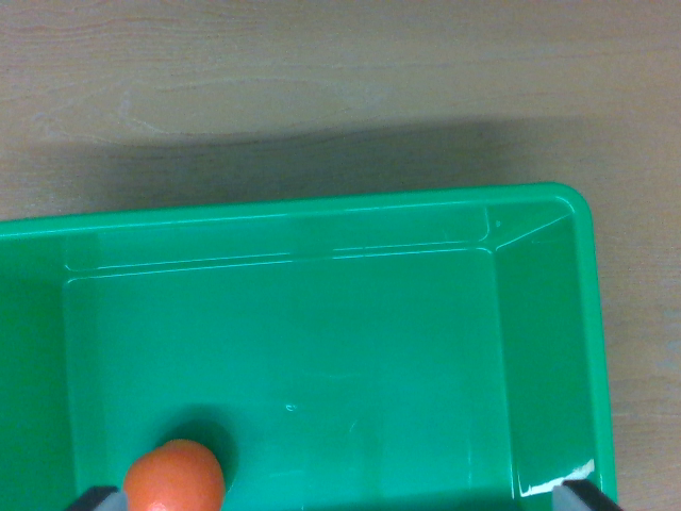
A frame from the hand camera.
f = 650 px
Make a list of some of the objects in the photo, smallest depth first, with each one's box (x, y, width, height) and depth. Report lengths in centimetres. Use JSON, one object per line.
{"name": "orange tomato", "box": [123, 440, 103, 71], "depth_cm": 45.4}
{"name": "green plastic tray", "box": [0, 185, 616, 326], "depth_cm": 52.4}

